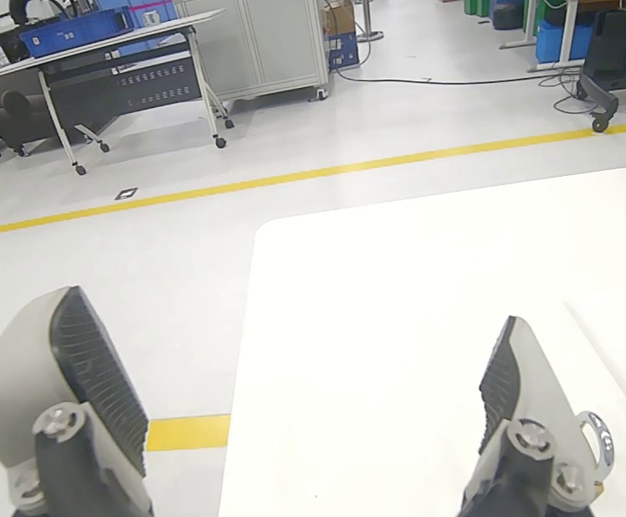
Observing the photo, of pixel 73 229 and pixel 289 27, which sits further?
pixel 289 27

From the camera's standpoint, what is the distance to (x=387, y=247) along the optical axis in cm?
45.3

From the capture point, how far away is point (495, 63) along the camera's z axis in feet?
10.073

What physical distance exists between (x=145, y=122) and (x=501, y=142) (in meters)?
2.726

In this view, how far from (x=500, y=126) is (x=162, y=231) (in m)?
1.870

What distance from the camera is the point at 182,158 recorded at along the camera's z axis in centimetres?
264.7

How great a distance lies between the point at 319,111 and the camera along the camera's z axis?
113.34 inches

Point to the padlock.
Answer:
(600, 438)

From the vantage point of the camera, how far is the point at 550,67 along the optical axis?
2.769m

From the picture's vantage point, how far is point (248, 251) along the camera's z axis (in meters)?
1.715

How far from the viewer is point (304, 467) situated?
0.915 ft

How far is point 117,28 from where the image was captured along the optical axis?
96.38 inches

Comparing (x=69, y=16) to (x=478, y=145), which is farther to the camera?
(x=69, y=16)

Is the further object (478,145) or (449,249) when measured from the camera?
(478,145)

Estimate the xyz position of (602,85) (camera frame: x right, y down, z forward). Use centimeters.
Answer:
(152.6, -91.2, 213.9)

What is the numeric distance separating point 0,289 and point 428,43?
12.681 feet

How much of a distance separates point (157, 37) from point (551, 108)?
2.350m

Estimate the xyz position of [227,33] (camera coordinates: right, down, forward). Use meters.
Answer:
(-0.603, -1.573, 2.942)
